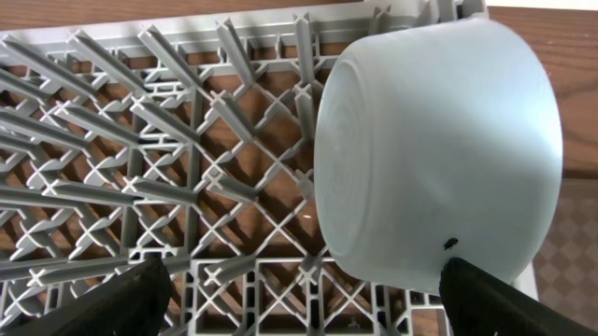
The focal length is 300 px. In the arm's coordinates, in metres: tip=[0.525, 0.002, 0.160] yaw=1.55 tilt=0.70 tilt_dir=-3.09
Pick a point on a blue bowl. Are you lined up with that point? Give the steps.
Blue bowl: at (439, 149)
Spot straight below the gripper: (311, 256)
Error right in the image ≈ 0.041 m
Error up in the image ≈ 0.036 m
Image right, in the arm's axes = (cos(yaw), sin(yaw)) = (cos(1.55), sin(1.55)) = (0.021, 1.000)
Image up, in the arm's axes = (-sin(yaw), cos(yaw)) = (-1.000, 0.021)
Move = error right × image right + error up × image up = 0.041 × (0.021, 1.000) + 0.036 × (-1.000, 0.021) = (-0.035, 0.042) m
Target = tip + move = (0.525, 0.002) + (-0.035, 0.042) = (0.490, 0.044) m
Length of the move = √((-0.035)² + 0.042²) = 0.055 m
Lined up (within 0.02 m)? 0.055 ≥ 0.02, so no
